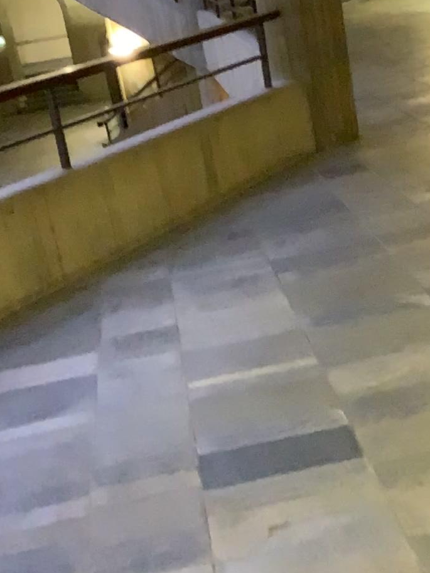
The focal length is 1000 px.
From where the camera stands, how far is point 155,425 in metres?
3.12

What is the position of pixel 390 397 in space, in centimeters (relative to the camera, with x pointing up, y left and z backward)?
(-33, -53, -299)

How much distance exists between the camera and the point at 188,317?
3.92 meters

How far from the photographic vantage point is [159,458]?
9.56ft

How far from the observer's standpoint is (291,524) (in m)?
2.47

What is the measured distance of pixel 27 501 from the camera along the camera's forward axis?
2810mm

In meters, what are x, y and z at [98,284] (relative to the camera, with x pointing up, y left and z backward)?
(0.01, 0.52, -4.54)

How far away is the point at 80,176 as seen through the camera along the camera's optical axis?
471cm

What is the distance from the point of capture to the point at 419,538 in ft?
7.58

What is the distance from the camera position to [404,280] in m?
3.85

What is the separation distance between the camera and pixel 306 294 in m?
3.92
